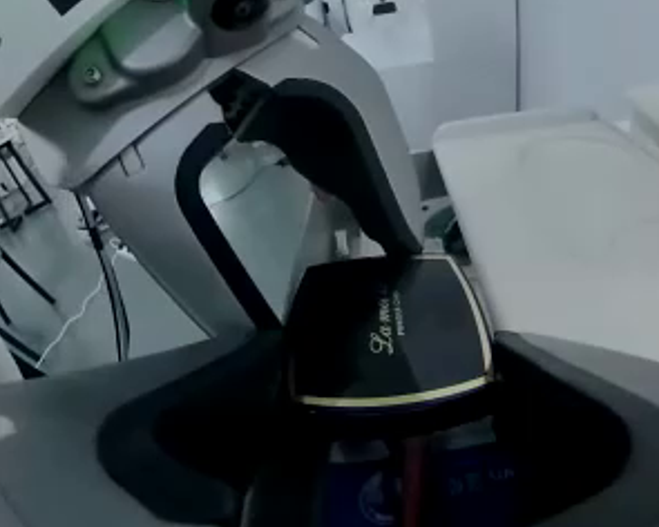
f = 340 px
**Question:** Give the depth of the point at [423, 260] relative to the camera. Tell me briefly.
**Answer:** From where the picture was taken, the point at [423, 260] is about 12.3 centimeters away.

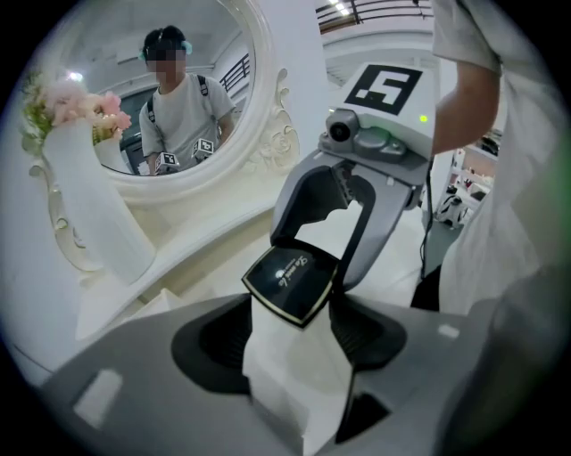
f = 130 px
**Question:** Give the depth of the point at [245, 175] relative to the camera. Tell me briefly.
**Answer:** From where the picture was taken, the point at [245, 175] is about 32.7 centimeters away.

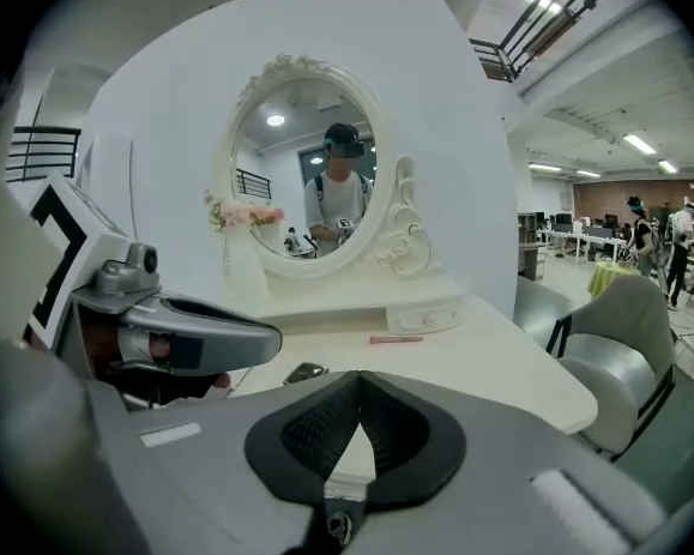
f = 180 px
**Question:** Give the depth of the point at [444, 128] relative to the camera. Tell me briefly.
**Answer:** From where the picture was taken, the point at [444, 128] is about 38.0 centimeters away.

